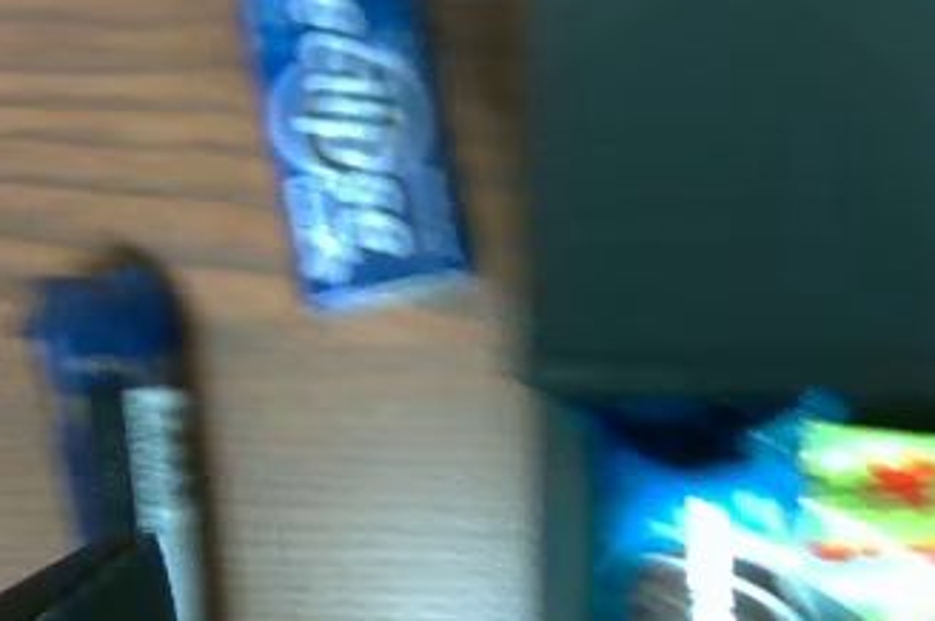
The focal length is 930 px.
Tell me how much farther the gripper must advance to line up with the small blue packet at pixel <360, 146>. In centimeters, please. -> about 12.4 centimeters
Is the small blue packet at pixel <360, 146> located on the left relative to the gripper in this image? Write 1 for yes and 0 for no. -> 1
